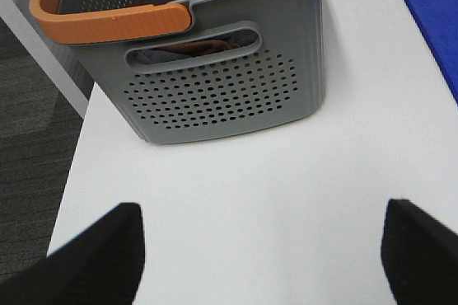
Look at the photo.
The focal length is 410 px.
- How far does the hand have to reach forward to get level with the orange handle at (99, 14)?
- about 23.2 cm
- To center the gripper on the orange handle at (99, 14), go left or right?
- left
